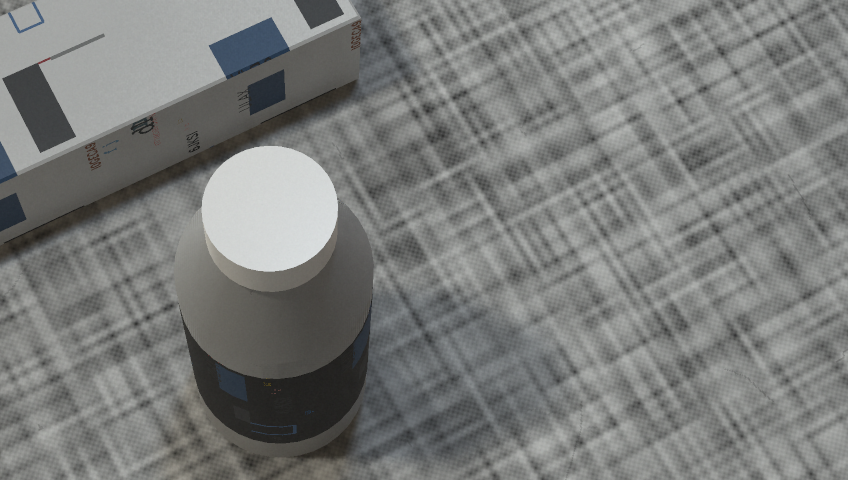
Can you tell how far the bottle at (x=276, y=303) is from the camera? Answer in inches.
From the look of it, the bottle at (x=276, y=303) is 16.5in from the camera.
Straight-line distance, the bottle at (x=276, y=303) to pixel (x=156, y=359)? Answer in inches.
The real-world distance between the bottle at (x=276, y=303) and pixel (x=156, y=359) is approximately 4.4in.
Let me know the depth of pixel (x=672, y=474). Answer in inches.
The depth of pixel (x=672, y=474) is 20.4in.
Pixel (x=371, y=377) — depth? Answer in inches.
Seen from the camera, pixel (x=371, y=377) lies at a depth of 20.6in.
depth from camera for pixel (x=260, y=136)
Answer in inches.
Measured from the camera, pixel (x=260, y=136) is 21.6in away.
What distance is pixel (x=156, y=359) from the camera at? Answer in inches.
Pixel (x=156, y=359) sits 20.5in from the camera.
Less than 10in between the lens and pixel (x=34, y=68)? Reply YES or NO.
NO.
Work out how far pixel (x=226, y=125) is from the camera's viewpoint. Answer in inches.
From the viewpoint of this photo, pixel (x=226, y=125) is 21.2in away.
